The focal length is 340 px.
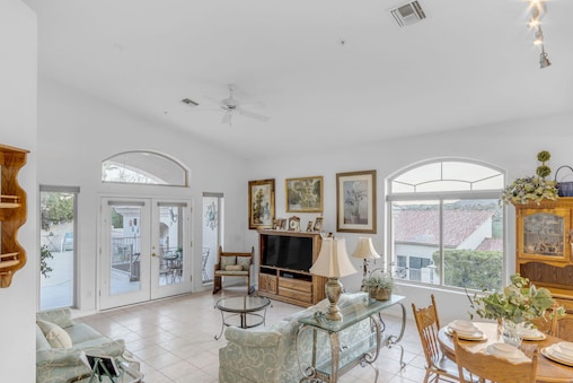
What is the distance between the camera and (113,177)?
617cm

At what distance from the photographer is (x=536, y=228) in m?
4.21

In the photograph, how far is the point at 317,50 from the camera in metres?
3.74

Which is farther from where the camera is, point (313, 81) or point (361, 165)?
point (361, 165)

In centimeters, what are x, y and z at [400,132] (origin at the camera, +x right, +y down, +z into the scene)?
(182, -93, 554)

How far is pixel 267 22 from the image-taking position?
3.42m

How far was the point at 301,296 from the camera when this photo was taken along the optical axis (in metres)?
6.39

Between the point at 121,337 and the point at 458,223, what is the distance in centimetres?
524

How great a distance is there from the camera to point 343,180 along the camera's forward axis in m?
6.44

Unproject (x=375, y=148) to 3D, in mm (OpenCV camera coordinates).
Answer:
(1545, -743, 6064)

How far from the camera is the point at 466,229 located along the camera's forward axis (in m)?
5.22

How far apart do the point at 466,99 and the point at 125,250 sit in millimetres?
5959

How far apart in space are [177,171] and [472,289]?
18.8 ft

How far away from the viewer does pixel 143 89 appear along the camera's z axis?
5.32m

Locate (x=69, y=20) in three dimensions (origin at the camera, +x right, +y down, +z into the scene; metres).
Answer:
(-2.37, -1.85, 3.77)

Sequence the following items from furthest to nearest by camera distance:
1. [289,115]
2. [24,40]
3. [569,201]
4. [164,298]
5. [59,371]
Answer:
1. [164,298]
2. [289,115]
3. [569,201]
4. [59,371]
5. [24,40]

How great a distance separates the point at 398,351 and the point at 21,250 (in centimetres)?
417

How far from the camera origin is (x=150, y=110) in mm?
6074

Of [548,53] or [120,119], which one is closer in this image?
[548,53]

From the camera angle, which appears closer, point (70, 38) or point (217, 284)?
point (70, 38)

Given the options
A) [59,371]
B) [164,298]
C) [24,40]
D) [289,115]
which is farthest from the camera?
[164,298]

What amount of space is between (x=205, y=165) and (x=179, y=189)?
80 centimetres

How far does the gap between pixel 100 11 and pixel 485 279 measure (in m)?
5.90
